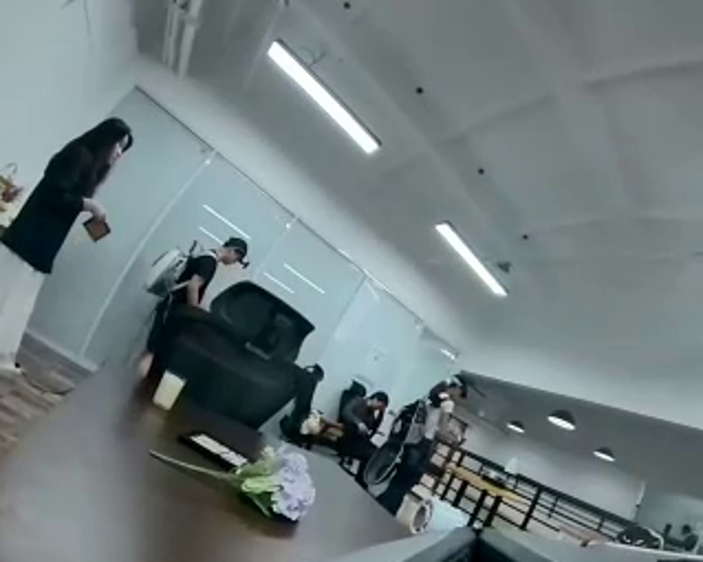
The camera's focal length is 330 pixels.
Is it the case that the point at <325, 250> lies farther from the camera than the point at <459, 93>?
yes
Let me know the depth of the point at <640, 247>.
approx. 2.80 m
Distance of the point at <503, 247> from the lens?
approx. 4.21 m
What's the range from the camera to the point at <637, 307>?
approx. 3.13 m
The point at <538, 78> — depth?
approx. 2.39 m
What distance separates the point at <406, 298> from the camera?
approx. 4.62 m
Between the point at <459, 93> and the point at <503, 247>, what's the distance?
approx. 2.07 m
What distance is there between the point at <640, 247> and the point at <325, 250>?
approx. 3.60 m
